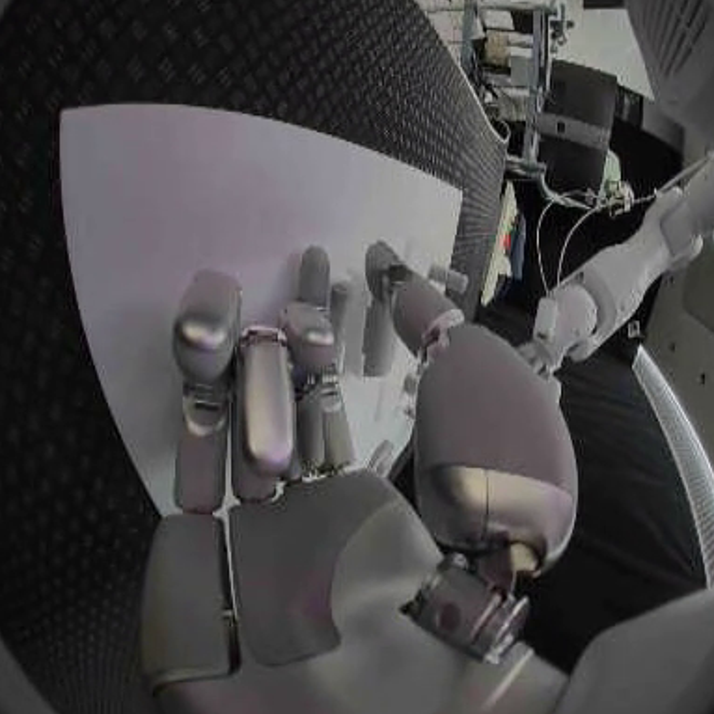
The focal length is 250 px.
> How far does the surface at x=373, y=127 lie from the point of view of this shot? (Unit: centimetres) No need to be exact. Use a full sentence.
The surface at x=373, y=127 sits 14 centimetres from the camera.
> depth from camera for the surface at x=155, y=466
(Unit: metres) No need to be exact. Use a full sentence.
The surface at x=155, y=466 appears at a camera distance of 0.09 metres.
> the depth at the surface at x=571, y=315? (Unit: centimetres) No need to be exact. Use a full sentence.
The z-distance from the camera to the surface at x=571, y=315 is 32 centimetres.
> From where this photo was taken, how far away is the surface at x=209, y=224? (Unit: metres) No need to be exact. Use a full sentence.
From the lens, the surface at x=209, y=224 is about 0.08 metres away.
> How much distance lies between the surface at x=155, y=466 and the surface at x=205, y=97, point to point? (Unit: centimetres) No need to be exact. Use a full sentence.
The segment joining the surface at x=155, y=466 and the surface at x=205, y=97 has a length of 13 centimetres.
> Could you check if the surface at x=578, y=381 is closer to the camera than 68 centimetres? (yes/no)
No.
